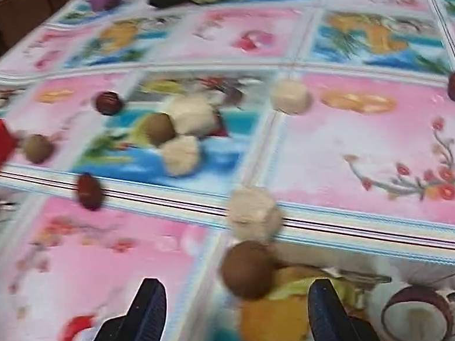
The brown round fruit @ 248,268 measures 1 inch across.
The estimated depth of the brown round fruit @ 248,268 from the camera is 6 inches.
